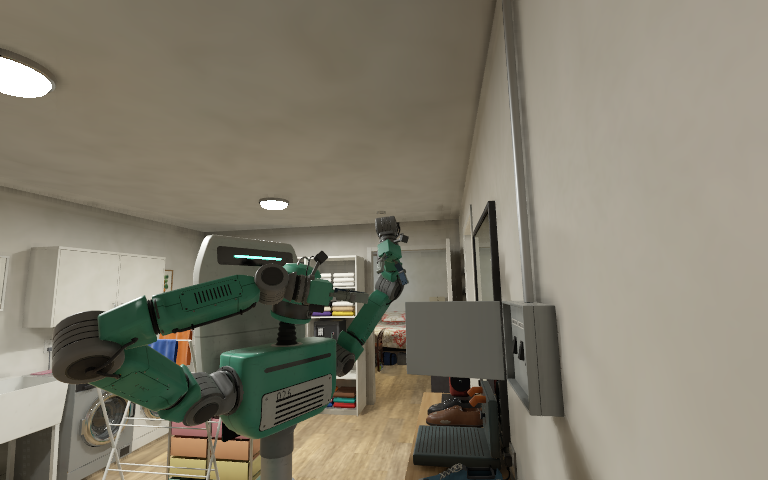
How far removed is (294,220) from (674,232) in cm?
465.8

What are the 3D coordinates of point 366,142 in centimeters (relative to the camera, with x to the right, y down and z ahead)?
(-11.1, -61.9, 226.8)

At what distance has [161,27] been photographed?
1250 mm

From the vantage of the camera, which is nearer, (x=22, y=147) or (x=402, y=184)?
(x=22, y=147)

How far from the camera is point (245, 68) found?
1490 millimetres

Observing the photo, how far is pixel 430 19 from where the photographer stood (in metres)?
1.240

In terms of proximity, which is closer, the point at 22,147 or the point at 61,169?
the point at 22,147

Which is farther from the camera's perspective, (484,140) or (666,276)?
(484,140)

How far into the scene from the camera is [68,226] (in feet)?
11.535

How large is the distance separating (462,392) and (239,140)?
6.617 feet

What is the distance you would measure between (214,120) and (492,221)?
1557 millimetres

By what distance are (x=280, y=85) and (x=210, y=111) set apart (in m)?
0.478

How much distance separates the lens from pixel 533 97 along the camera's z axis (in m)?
0.767

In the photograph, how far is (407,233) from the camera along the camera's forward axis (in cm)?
495.4

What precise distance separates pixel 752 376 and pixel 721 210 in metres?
0.116

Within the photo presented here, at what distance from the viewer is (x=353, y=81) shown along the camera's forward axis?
1.600m

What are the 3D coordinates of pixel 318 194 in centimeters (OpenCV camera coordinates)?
(-63.7, -44.3, 347.6)

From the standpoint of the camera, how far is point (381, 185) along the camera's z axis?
321.9 cm

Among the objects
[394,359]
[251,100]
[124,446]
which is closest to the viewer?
[251,100]

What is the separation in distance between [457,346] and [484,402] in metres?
0.584

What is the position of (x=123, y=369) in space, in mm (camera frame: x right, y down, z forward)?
(-502, 250, 689)

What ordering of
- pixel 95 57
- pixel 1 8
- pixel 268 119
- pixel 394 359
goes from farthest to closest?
pixel 394 359, pixel 268 119, pixel 95 57, pixel 1 8

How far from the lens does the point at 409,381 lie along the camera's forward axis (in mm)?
5873
